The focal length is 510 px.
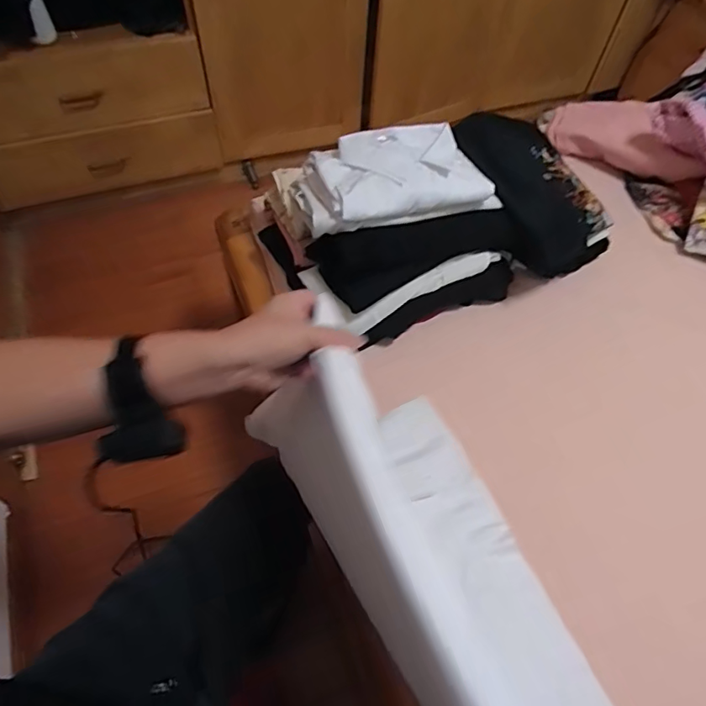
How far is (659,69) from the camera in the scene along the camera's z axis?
1803 millimetres

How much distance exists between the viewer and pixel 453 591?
2.029ft

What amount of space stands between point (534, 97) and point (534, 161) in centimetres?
141.1

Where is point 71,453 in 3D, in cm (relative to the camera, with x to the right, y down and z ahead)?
(-67.5, 24.1, 123.1)

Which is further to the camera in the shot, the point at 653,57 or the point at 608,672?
the point at 653,57

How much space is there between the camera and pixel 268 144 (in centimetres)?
168.5

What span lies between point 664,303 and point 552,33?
4.495 ft

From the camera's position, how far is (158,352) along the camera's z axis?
43.0 centimetres

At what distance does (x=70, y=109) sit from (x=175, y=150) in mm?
301

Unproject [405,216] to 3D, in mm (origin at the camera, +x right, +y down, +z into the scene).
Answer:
(75, -195, 733)

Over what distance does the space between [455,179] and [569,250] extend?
23.3 cm

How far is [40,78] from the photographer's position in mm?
1240

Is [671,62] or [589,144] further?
[671,62]

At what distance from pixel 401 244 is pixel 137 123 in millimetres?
1083

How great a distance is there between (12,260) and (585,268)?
1476mm

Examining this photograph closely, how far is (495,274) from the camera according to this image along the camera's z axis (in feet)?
2.87

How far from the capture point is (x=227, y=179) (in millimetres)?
1714

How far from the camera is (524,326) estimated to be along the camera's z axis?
87.4 centimetres

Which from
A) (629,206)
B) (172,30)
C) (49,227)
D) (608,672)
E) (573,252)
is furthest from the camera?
(49,227)

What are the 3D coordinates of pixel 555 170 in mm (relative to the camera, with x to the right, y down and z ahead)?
(333, -300, 840)

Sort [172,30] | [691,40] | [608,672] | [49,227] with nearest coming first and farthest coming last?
[608,672] → [172,30] → [49,227] → [691,40]

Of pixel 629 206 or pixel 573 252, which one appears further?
pixel 629 206

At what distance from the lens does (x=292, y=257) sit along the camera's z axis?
82.7 cm
